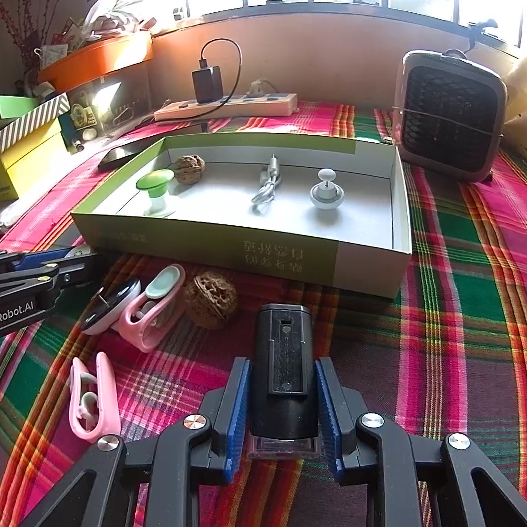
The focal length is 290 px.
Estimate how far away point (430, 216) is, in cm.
21.1
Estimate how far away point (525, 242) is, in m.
0.190
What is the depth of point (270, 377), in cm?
10.6
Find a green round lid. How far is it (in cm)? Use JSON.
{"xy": [154, 182], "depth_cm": 20.0}
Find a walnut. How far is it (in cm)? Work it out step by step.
Pixel: (211, 303)
Endpoints: (193, 321), (227, 279)
Span in the image = √((227 − 193)² + (321 − 279)²) = 54 px
True span ≈ 2.7 cm
Distance from the camera = focal length × true span / span in the image = 290 × 2.7 / 54 = 14.5 cm
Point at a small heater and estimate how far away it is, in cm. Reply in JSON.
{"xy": [450, 103], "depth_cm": 19.6}
